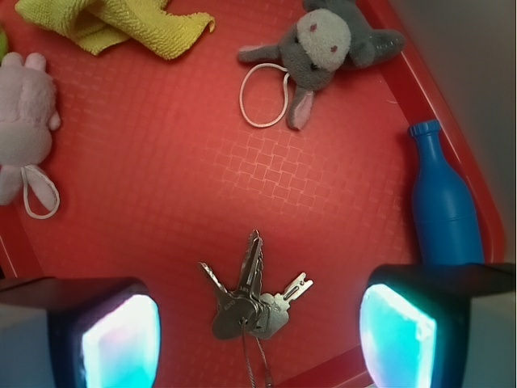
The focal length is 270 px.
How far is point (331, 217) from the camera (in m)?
0.169
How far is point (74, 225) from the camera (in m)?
0.177
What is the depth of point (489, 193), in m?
0.147
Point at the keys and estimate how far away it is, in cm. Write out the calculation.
Pixel: (251, 299)
Edges: (217, 338), (305, 273)
Size in the image = √((305 − 217)² + (338 − 273)²) = 109 px
True size ≈ 6.9 cm
Depth = focal length × true size ÷ size in the image = 270 × 6.9 ÷ 109 = 17.1 cm
